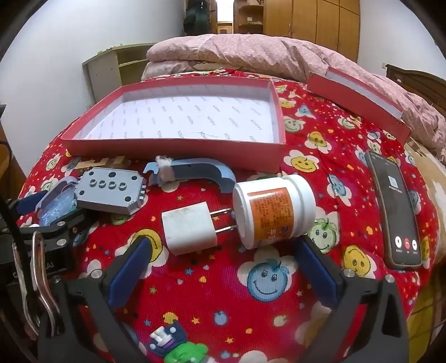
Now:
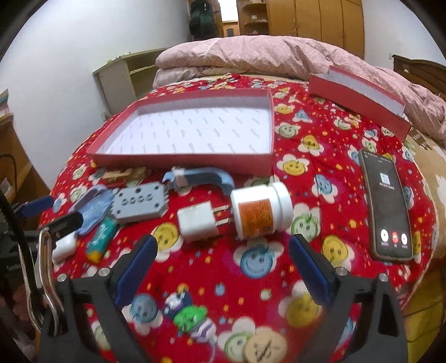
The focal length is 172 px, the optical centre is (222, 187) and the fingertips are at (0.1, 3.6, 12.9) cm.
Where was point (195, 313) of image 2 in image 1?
[192, 353]
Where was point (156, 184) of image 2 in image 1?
[135, 173]
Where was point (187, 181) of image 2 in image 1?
[175, 174]
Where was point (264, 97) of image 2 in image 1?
[264, 87]
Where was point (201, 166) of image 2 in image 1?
[193, 156]
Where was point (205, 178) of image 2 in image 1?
[197, 172]
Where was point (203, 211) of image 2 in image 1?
[197, 214]
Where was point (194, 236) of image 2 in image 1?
[184, 248]
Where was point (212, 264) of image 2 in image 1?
[209, 284]
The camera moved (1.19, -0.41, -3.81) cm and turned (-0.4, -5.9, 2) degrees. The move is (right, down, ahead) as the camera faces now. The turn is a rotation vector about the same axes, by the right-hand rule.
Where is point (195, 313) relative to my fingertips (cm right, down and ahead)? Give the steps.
In image 1: (192, 353)
Lens distortion: too large to triangulate
Depth by eye ≈ 9.5 cm
Right of the camera ≈ -1.9 cm
Down from the camera ≈ 8.8 cm
From the fingertips = (right, down, depth) - fingertips = (-1.9, 8.8, 9.5) - (0.1, 3.6, 12.9) = (-2.0, 5.2, -3.4) cm
If I closed now, would that point be between the fingertips? no
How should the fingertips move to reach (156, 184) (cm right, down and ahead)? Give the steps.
In image 1: (135, 173)
Lens distortion: small
With the camera's turn undone = (135, 173) rotated by (0.4, 5.9, -2) degrees = (156, 175)
Shift in y = 175 - 184 = -9 px, too small to triangulate
Depth by eye ≈ 18.0 cm
Right of the camera ≈ -7.3 cm
Down from the camera ≈ -0.4 cm
From the fingertips = (right, down, depth) - fingertips = (-7.3, -0.4, 18.0) - (0.1, 3.6, 12.9) = (-7.4, -4.0, 5.1) cm
If I closed now, would that point be between the fingertips? no
